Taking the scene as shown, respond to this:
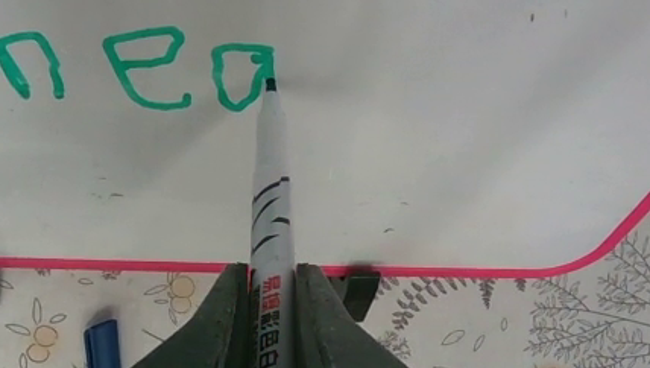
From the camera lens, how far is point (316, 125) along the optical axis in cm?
20.2

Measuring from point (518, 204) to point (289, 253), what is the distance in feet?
0.419

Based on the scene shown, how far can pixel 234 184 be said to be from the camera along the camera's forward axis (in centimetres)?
22.0

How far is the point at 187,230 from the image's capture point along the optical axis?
9.39 inches

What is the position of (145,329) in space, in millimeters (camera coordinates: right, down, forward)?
(-78, 63, 278)

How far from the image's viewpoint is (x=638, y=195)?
245mm

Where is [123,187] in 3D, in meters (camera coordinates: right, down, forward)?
(-0.068, 0.001, 0.217)

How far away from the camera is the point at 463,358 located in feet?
1.033

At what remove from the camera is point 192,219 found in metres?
0.233

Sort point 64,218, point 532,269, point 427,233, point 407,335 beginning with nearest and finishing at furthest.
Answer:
1. point 64,218
2. point 427,233
3. point 532,269
4. point 407,335

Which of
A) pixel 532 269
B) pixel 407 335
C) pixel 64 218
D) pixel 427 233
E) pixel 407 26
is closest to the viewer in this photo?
pixel 407 26

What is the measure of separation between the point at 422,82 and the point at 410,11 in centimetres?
2.6

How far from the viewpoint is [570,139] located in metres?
0.217

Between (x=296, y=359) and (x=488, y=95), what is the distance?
0.118m

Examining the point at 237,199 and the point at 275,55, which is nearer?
the point at 275,55

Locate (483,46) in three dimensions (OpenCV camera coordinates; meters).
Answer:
(0.043, -0.037, 0.184)

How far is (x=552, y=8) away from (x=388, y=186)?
0.079 meters

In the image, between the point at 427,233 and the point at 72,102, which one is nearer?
the point at 72,102

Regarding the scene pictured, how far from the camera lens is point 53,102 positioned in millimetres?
184

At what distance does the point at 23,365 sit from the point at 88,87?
14.8 centimetres

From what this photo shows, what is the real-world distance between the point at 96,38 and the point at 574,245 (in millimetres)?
197

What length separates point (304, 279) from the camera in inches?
5.25

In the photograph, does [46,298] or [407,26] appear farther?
[46,298]
